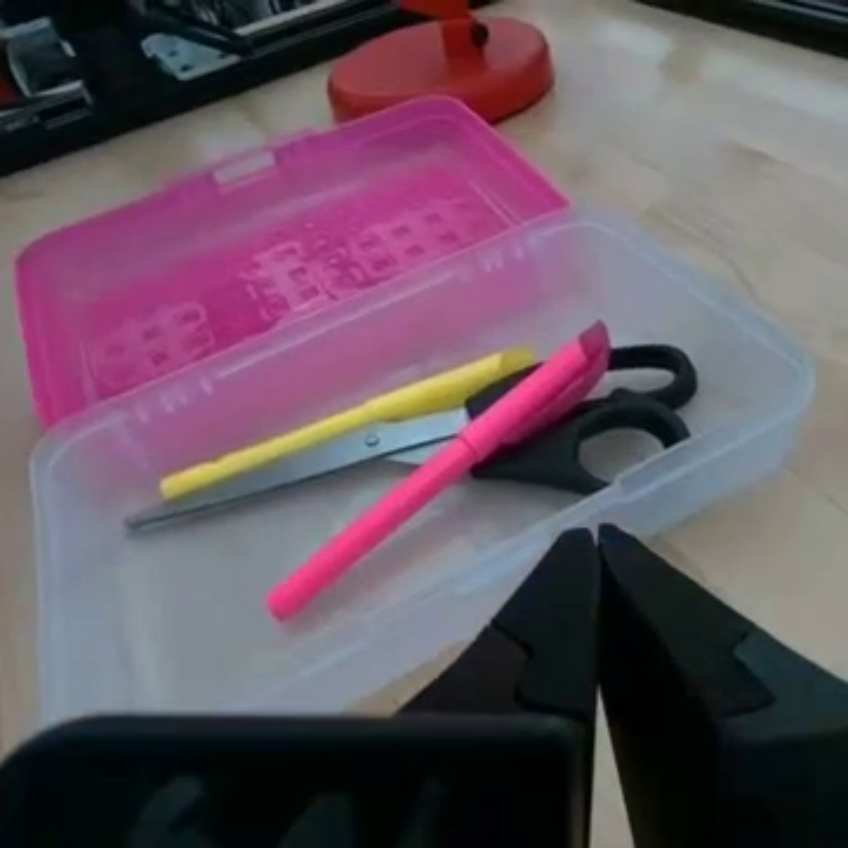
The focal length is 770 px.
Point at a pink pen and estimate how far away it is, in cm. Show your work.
Location: (552, 389)
Edges: (272, 613), (608, 344)
Span in pixels = sqrt((608 - 272)^2 + (613 - 344)^2) = 430 px
Physical span ≈ 13.2 cm
Distance = focal length * physical span / span in pixels = 770 * 13.2 / 430 = 23.6 cm
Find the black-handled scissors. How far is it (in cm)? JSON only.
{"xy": [542, 460], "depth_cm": 23.7}
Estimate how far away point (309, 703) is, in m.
0.192
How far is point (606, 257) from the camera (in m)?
0.295
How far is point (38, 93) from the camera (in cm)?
58.0
